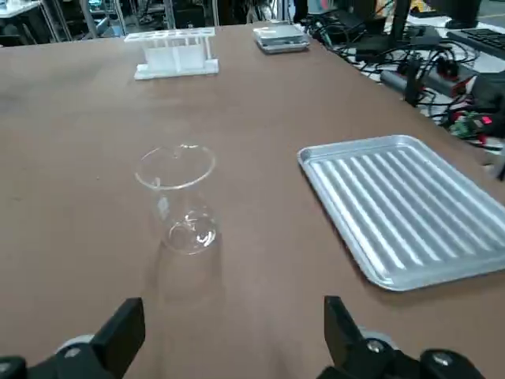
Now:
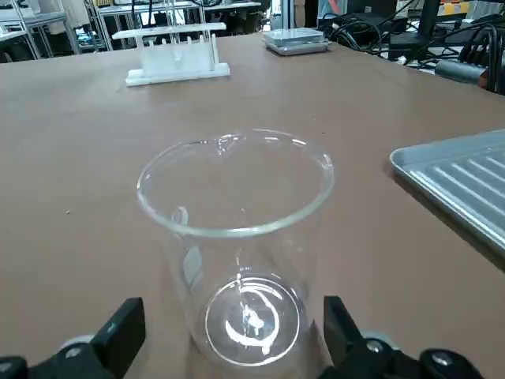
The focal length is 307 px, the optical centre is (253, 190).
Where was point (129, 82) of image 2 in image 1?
[137, 76]
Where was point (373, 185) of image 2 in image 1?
[285, 170]
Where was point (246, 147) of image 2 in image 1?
[213, 140]
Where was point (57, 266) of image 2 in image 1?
[94, 208]
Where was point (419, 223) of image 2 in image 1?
[299, 194]
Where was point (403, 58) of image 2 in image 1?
[363, 63]
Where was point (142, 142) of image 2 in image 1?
[144, 131]
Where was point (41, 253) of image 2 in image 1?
[85, 200]
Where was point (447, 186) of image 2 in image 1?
[327, 174]
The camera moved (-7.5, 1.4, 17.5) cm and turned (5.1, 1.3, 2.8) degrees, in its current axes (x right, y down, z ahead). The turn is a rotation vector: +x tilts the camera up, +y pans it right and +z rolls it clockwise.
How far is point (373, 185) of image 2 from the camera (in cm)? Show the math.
Same point in image 1: (285, 170)
Lens distortion: small
With the camera's turn undone = (285, 170) rotated by (-5.1, -1.3, -2.8) degrees = (278, 196)
Shift in x = 278 - 373 = -95 px
Pixels from centre = 278 - 253 = 25 px
Depth = (focal length × move right - pixels from centre × move ahead) / shift = (307 × (-7.5) - 25 × 17.5) / (-95) = (-2302.5 - 437.5) / (-95) = -2740 / (-95) = 28.8 cm
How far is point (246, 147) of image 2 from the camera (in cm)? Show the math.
Same point in image 1: (213, 140)
Lens distortion: small
With the camera's turn undone = (213, 140) rotated by (-5.1, -1.3, -2.8) degrees = (205, 170)
Shift in x = 205 - 246 = -41 px
Pixels from centre = 205 - 253 = -48 px
Depth = (focal length × move right - pixels from centre × move ahead) / shift = (307 × (-7.5) - (-48) × 17.5) / (-41) = (-2302.5 - (-840)) / (-41) = -1462.5 / (-41) = 35.7 cm
